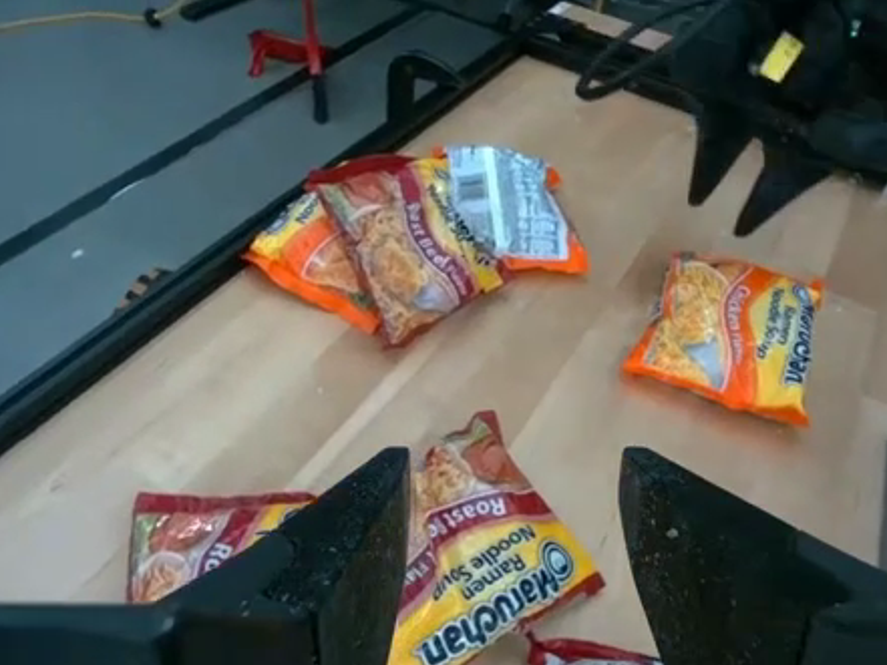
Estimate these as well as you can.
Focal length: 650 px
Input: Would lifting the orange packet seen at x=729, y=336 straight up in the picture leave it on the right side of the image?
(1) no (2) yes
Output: 2
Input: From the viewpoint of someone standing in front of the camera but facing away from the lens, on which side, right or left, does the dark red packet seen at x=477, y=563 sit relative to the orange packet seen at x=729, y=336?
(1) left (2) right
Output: 1
